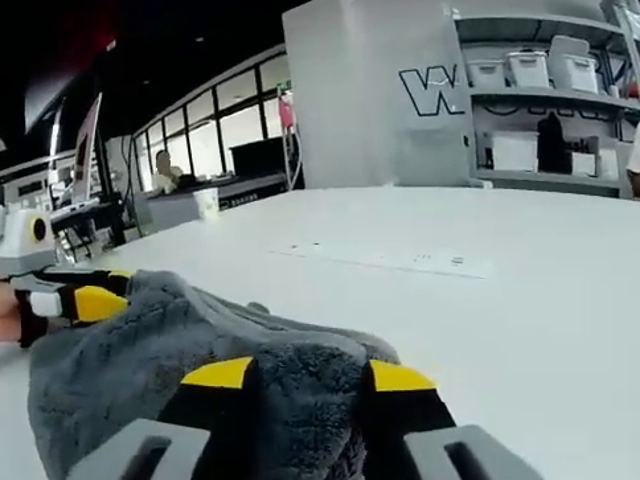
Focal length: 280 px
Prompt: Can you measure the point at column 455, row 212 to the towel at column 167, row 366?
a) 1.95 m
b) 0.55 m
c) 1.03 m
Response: b

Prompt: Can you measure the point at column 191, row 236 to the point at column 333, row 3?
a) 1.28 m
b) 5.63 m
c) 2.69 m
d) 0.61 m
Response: c

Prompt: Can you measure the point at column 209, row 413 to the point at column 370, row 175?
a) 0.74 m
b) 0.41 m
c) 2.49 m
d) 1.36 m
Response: c

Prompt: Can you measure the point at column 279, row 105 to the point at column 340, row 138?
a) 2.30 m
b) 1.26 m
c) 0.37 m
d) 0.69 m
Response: d

